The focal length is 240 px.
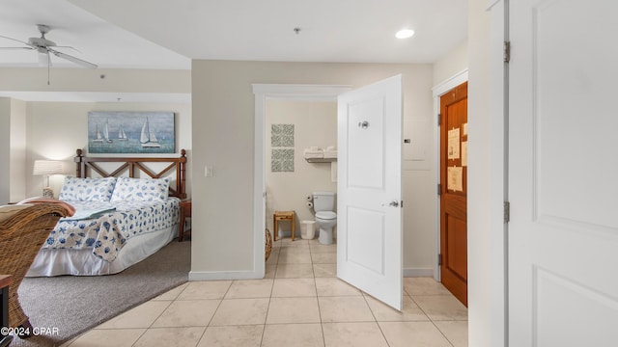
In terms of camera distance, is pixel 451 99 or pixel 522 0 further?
pixel 451 99

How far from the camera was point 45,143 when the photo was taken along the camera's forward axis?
14.6ft

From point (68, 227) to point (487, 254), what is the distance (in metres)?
3.79

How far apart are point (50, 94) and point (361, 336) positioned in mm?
5550

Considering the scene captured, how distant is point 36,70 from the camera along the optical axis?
3668 millimetres

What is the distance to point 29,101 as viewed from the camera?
14.4 feet

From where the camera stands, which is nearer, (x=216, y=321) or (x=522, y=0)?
(x=522, y=0)

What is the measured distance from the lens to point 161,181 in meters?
4.10

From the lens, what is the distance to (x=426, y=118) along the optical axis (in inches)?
104

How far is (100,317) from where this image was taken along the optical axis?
76.7 inches

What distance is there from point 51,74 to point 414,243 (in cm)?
565

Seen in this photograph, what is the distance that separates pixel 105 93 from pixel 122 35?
148 centimetres

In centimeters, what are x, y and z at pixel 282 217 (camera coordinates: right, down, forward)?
(-45, 75, 411)

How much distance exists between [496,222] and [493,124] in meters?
0.46

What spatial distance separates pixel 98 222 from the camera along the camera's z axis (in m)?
2.68

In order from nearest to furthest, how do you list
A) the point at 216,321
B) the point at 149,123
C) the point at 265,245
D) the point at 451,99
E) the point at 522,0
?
the point at 522,0 → the point at 216,321 → the point at 451,99 → the point at 265,245 → the point at 149,123

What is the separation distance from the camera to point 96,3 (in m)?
1.70

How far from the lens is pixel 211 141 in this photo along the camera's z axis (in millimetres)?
2607

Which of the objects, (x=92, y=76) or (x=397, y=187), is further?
(x=92, y=76)

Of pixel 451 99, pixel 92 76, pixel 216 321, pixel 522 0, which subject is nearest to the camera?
pixel 522 0

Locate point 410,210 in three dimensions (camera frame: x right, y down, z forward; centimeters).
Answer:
(112, 41, 265)

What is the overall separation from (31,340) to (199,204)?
1452mm

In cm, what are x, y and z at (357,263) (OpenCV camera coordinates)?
(49, 91, 242)
